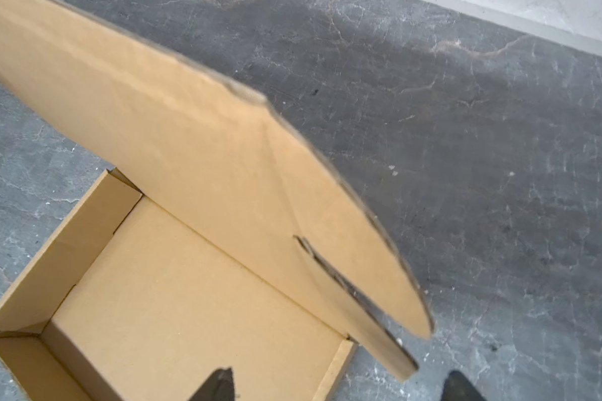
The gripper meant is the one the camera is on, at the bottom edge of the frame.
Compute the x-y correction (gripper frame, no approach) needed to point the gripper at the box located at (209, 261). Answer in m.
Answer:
left by 0.129, down by 0.114
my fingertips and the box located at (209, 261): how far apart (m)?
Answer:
0.265
